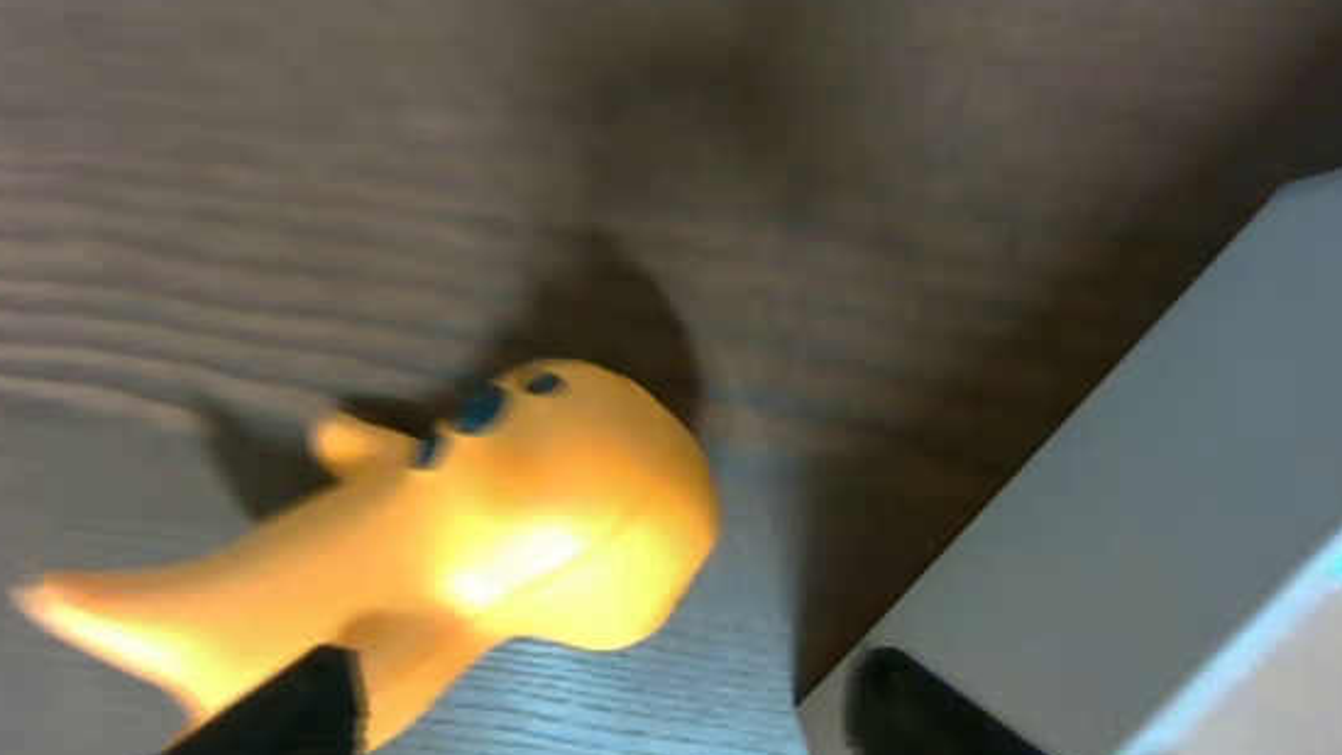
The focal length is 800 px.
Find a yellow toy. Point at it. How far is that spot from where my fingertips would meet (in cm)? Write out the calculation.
Where the fingertips would meet: pixel (589, 690), depth ~ 9.5 cm
Yellow toy: pixel (519, 526), depth ~ 16.3 cm
Ahead = object depth - fingertip depth = 16.3 - 9.5 = 6.8 cm
Right of the fingertips ~ -1.5 cm
Down from the fingertips ~ -1.0 cm
Total distance = sqrt(ahead**2 + right**2 + down**2) = sqrt(6.8**2 + (-1.5)**2 + (-1.0)**2) = 7.0 cm
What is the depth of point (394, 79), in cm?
22.0
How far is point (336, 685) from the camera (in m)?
0.089
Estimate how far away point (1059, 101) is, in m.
0.205
